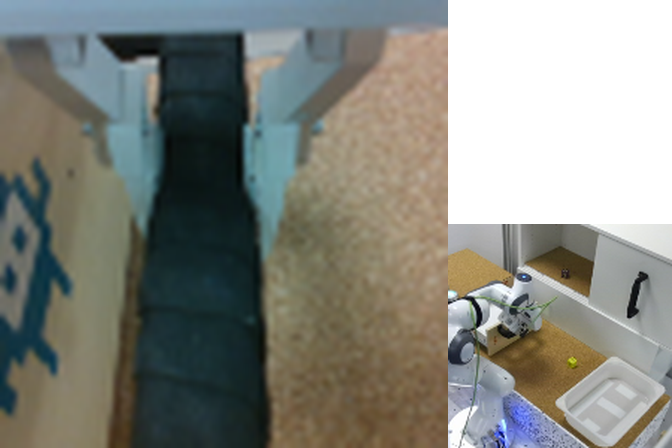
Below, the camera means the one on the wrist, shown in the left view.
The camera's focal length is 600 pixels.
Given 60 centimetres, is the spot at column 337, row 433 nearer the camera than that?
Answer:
yes
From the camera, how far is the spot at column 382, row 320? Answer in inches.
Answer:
about 11.9 inches
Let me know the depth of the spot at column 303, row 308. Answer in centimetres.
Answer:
about 31.2 centimetres
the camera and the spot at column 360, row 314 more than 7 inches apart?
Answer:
yes
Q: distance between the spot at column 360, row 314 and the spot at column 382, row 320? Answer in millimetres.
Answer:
about 11 millimetres
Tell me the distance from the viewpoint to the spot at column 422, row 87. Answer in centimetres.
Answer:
about 38.6 centimetres
